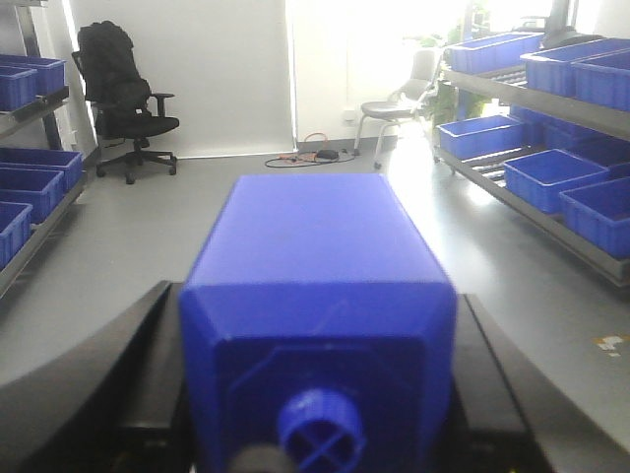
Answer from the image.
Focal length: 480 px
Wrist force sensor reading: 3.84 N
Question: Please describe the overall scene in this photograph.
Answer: The view shows a bright indoor room with a smooth grey floor and shelving along both sides that holds many blue containers. A blue device, apparently part of the gripper, fills the lower centre of the view. Chairs and a coiled cable are visible towards the far wall.

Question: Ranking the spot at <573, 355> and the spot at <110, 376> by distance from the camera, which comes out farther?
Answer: spot at <573, 355>

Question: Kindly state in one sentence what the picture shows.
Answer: The picture shows a blue gripper-like device in the foreground of a room lined with shelves of blue bins.

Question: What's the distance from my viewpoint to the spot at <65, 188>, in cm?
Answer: 269.7

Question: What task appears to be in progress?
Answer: No specific task is evident, as the device is simply facing an open floor between shelves of bins.

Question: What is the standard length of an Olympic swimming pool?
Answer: An Olympic swimming pool is 50 metres long.

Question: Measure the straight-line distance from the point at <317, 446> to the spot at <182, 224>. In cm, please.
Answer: 282.4

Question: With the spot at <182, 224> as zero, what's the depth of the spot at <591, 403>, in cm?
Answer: -137.0

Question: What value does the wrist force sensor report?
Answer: The wrist force sensor reports 3.84 N.

